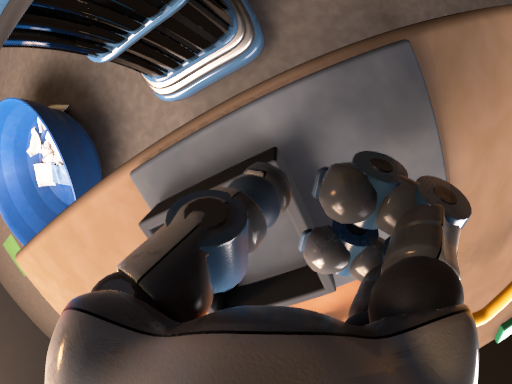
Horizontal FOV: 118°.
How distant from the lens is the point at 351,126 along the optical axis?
0.508 ft

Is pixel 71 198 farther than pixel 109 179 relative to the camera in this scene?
Yes

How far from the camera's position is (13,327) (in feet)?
6.35

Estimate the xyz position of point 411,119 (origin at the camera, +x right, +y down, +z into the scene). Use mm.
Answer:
(111, -52, 147)

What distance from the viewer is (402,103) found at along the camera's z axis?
0.471ft

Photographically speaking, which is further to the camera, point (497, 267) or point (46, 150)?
point (46, 150)

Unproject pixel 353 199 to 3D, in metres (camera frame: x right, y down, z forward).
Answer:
(0.030, 0.002, 0.073)

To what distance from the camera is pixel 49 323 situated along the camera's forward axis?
6.969ft

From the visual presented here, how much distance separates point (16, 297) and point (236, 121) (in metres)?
4.16

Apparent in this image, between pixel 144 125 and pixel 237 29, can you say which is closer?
pixel 237 29

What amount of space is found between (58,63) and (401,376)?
1.57 meters

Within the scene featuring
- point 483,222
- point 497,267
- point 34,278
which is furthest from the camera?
point 34,278

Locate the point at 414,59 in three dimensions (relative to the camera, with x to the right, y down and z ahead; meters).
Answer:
(0.110, -0.092, 0.130)

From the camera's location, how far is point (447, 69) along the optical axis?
5.40 inches

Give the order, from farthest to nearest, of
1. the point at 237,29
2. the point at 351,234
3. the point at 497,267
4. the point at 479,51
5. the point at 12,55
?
the point at 12,55 > the point at 237,29 > the point at 497,267 > the point at 479,51 > the point at 351,234

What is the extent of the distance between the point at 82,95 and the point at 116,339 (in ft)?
4.49

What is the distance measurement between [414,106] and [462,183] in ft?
0.32

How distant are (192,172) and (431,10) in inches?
48.39

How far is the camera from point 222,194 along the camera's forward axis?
84 mm

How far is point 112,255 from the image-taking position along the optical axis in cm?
24.2

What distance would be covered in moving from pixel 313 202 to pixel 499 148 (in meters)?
0.20

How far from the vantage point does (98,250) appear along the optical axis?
0.24 meters

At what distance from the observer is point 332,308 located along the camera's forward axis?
9.44 inches
